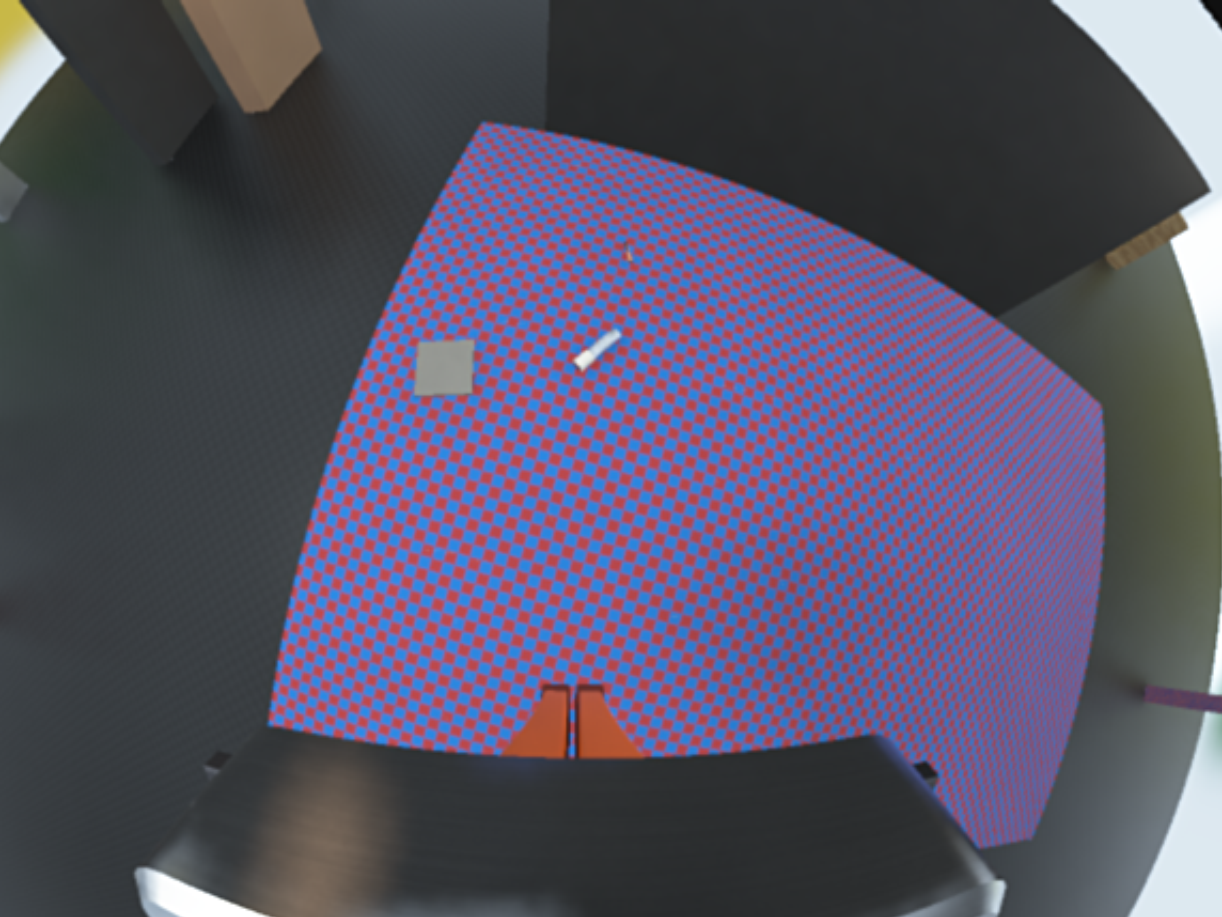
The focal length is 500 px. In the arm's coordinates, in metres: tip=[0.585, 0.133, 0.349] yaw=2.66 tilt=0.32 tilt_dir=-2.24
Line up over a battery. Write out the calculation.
Battery: at (597, 349)
Going straight down, the gripper lands at: (552, 610)
Gap right in the picture ≈ 0.030 m
Gap up in the picture ≈ 0.200 m
Picture right, in the arm's axes = (cos(yaw), sin(yaw)) = (cos(2.66), sin(2.66)) = (-0.886, 0.463)
Picture up, in the arm's axes = (-sin(yaw), cos(yaw)) = (-0.463, -0.886)
Move = gap right × picture right + gap up × picture up = 0.030 × (-0.886, 0.463) + 0.200 × (-0.463, -0.886) = (-0.119, -0.163) m
Goal = tip + move = (0.585, 0.133) + (-0.119, -0.163) = (0.466, -0.030) m
Distance to move = √((-0.119)² + (-0.163)²) = 0.202 m
Lined up to begin with (within 0.02 m)? 0.202 ≥ 0.02, so no
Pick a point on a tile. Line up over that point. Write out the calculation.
Tile: at (445, 368)
Going straight down, the gripper lands at: (552, 610)
Gap right in the picture ≈ -0.088 m
Gap up in the picture ≈ 0.184 m
Picture right, in the arm's axes = (cos(yaw), sin(yaw)) = (cos(2.66), sin(2.66)) = (-0.886, 0.463)
Picture up, in the arm's axes = (-sin(yaw), cos(yaw)) = (-0.463, -0.886)
Move = gap right × picture right + gap up × picture up = -0.088 × (-0.886, 0.463) + 0.184 × (-0.463, -0.886) = (-0.007, -0.204) m
Goal = tip + move = (0.585, 0.133) + (-0.007, -0.204) = (0.578, -0.071) m
Distance to move = √((-0.007)² + (-0.204)²) = 0.204 m
Lined up to begin with (within 0.02 m)? 0.204 ≥ 0.02, so no
